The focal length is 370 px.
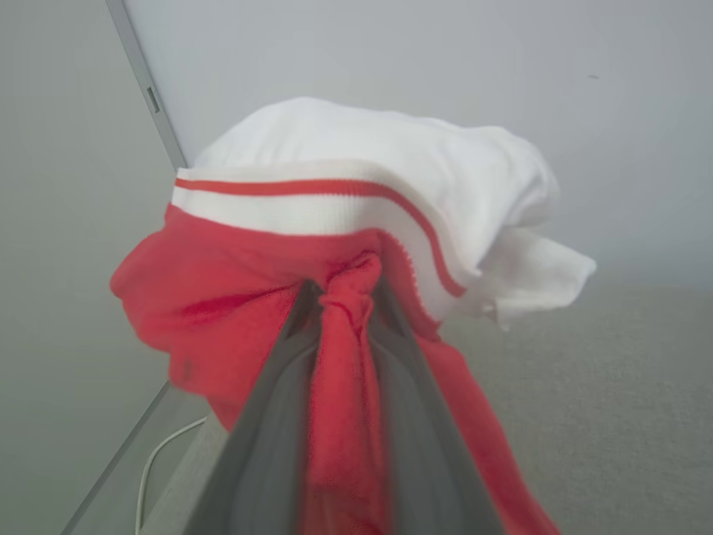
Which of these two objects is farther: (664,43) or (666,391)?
(664,43)

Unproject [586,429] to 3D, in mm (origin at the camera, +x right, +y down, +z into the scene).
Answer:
(160, 114, 249)

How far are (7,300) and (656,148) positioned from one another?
77.5 centimetres

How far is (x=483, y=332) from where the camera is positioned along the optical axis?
0.329 meters

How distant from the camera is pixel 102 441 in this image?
22.19 inches

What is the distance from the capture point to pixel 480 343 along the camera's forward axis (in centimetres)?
32.0

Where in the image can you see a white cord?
(150,460)

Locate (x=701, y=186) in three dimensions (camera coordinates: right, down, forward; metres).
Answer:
(0.396, -0.093, 0.393)

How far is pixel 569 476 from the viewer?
0.228m

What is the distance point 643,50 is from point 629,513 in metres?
0.410

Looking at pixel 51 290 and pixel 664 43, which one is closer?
pixel 664 43

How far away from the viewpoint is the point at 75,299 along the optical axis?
1.614ft

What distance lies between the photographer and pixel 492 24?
378 mm

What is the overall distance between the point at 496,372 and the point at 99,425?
597 mm

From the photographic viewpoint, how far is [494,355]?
1.012 feet

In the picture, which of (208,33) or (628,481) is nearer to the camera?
(628,481)

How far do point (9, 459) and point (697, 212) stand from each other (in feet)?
2.961

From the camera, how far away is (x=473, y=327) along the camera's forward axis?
33.5 cm
